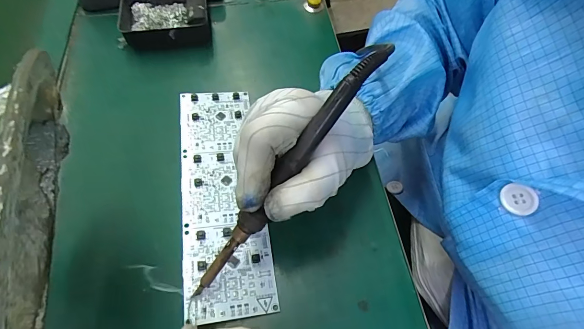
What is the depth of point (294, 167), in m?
0.213
